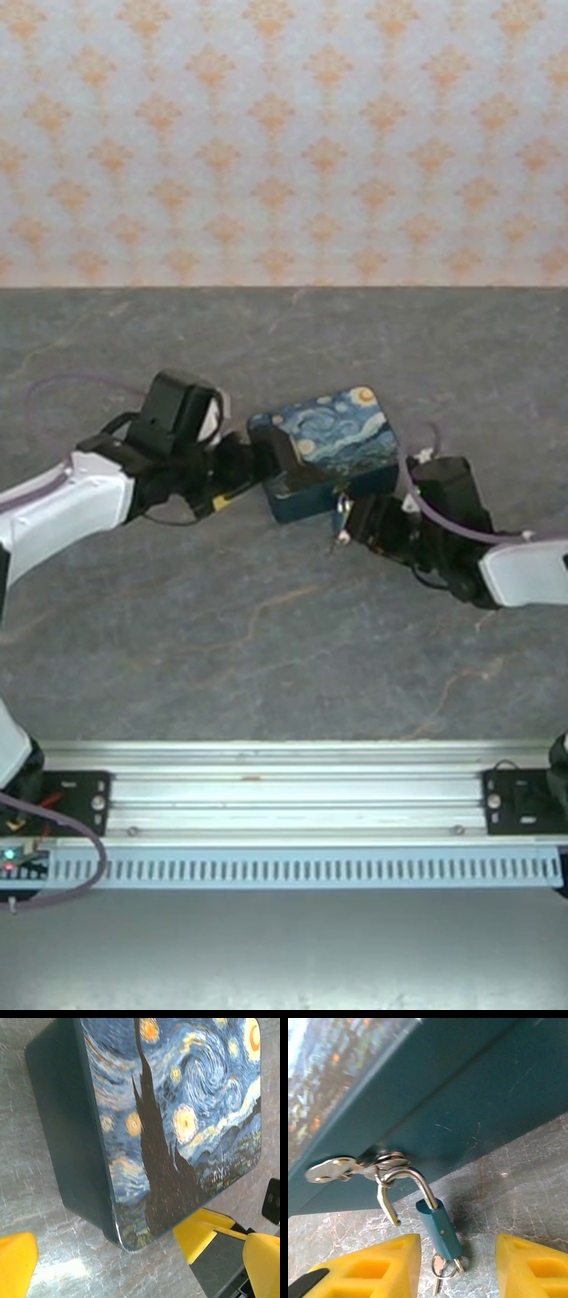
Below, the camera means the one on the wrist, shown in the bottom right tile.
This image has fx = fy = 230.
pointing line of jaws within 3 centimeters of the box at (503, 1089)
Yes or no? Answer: no
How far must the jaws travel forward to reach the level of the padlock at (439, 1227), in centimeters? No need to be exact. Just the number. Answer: 1
